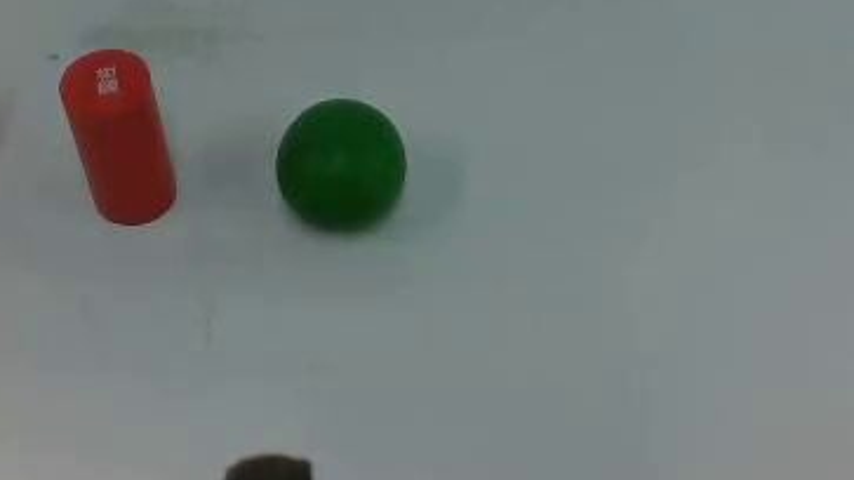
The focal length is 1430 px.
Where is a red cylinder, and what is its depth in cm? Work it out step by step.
Location: (107, 90)
Edges: (79, 148), (161, 127)
Apparent size = sqrt((161 - 79)^2 + (148 - 127)^2) = 85 px
True size: about 2.7 cm
Depth = focal length * true size / apparent size = 1430 * 2.7 / 85 = 45.4 cm
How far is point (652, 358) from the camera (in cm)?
44.8
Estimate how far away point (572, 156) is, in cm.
50.3
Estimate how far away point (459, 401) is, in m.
0.439
